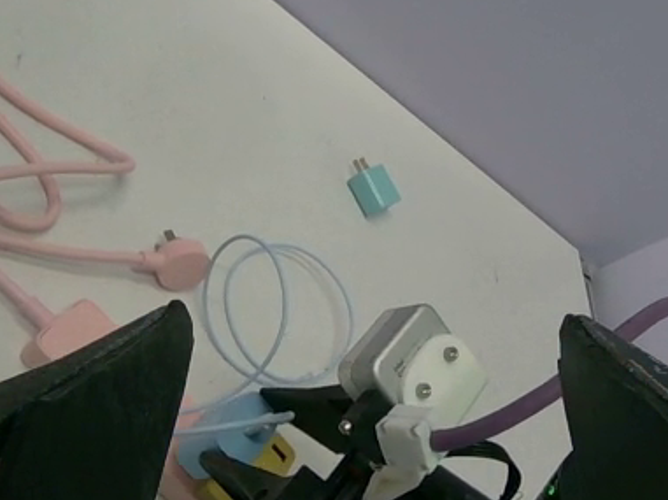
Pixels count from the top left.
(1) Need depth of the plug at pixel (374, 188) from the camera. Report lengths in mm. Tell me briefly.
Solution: The distance between the lens and the plug at pixel (374, 188) is 679 mm.
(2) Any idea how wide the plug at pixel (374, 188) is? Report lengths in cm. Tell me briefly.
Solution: A grasp on the plug at pixel (374, 188) requires a jaw opening of about 4.3 cm.
